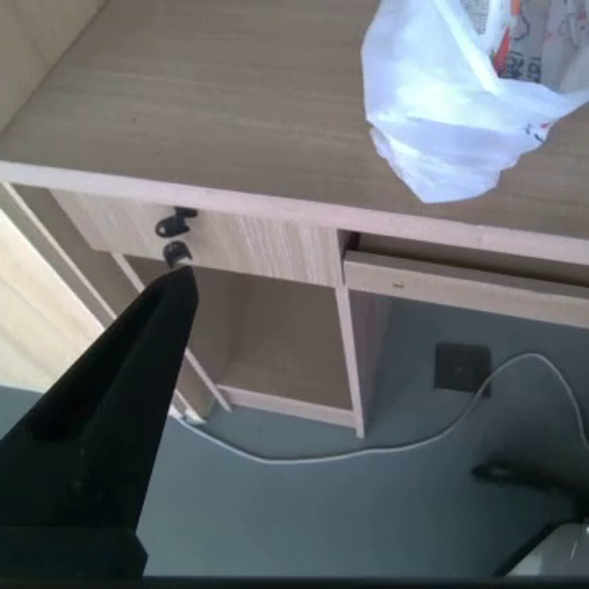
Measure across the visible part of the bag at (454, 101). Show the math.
Physical size ~ 16.1 cm
Opposite edges: (365, 101), (586, 101)
Size in pixels = 586 - 365 = 221 px
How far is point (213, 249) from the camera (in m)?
0.56
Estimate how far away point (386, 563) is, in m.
0.95
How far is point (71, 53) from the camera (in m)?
0.56
